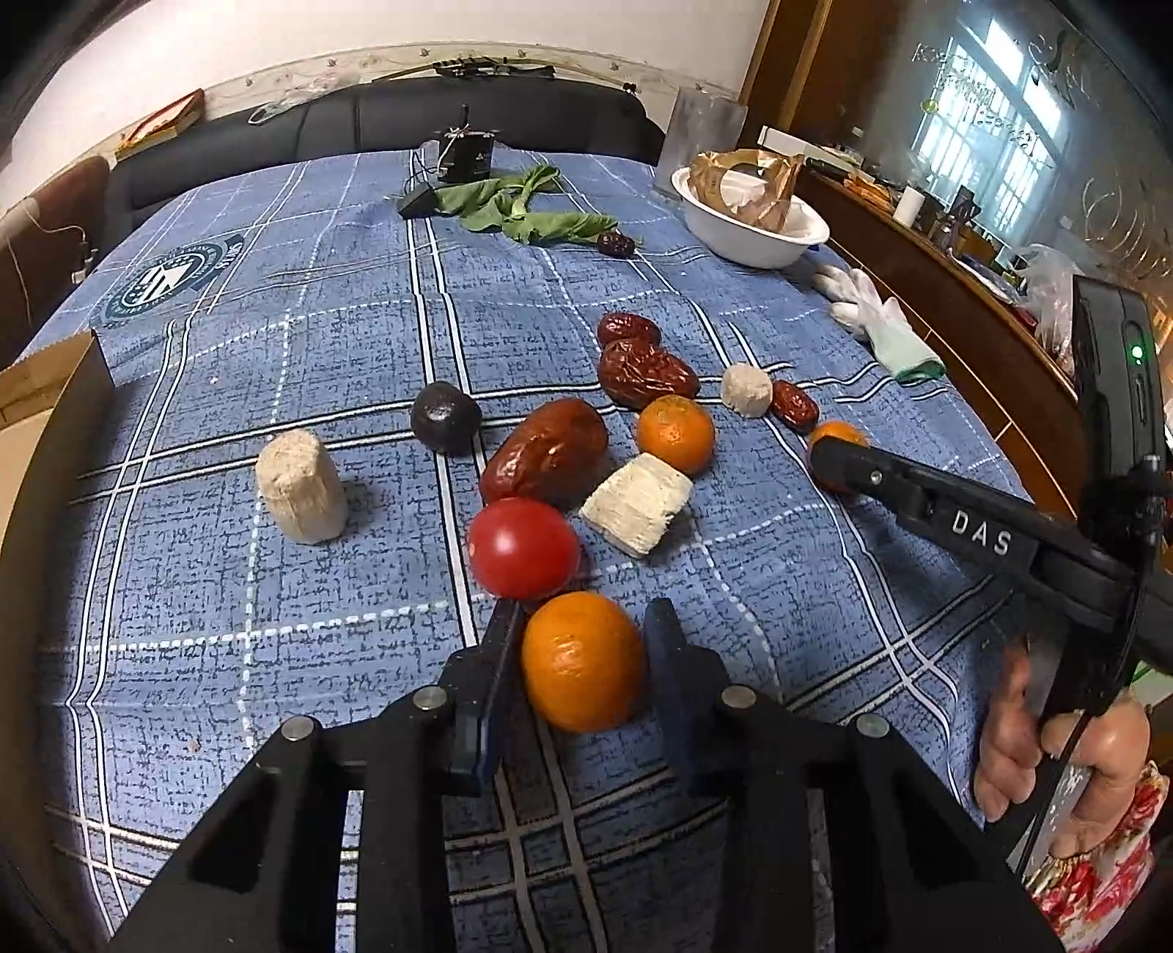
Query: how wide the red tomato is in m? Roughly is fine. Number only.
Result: 0.03
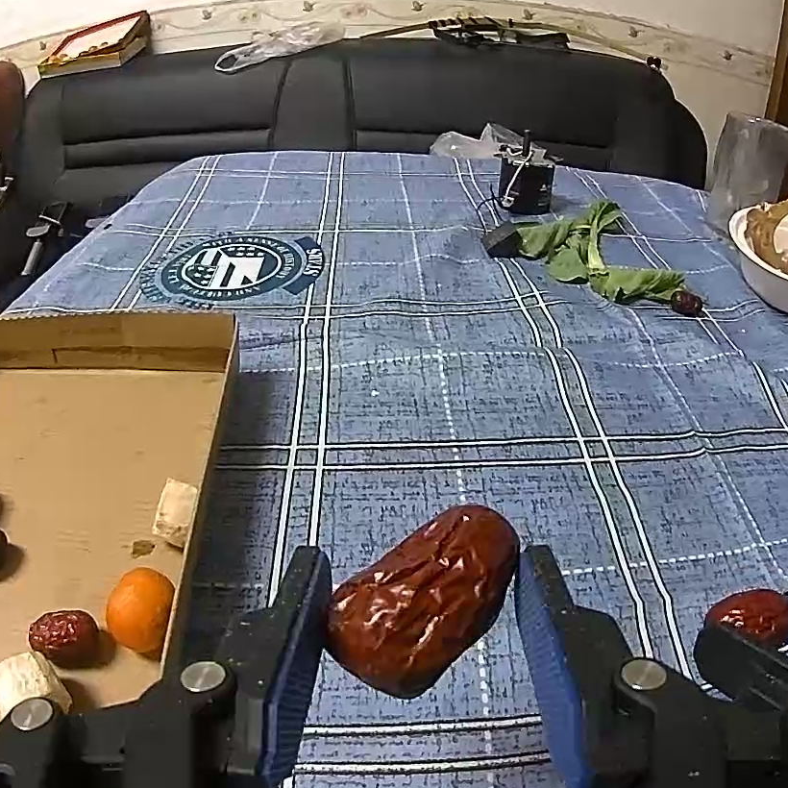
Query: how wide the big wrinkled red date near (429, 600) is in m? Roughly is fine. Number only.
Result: 0.02
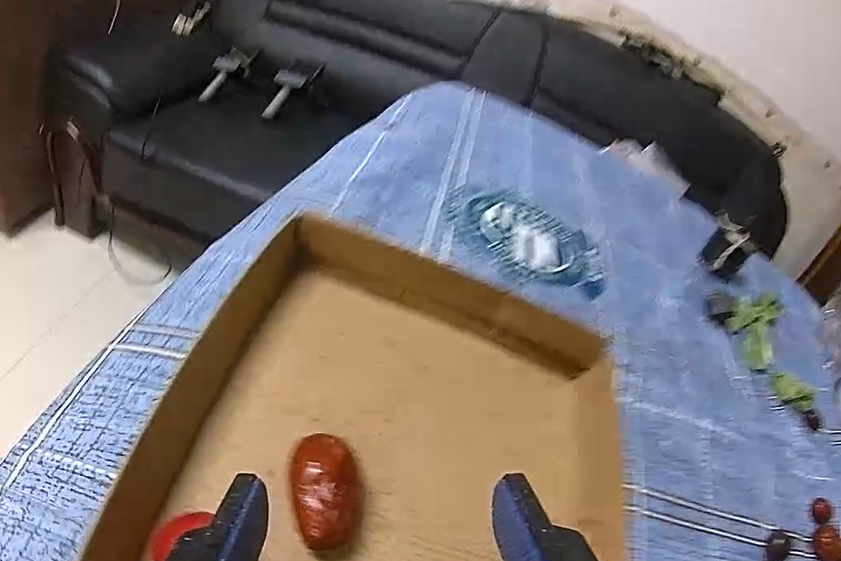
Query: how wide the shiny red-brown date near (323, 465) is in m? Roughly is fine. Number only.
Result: 0.03
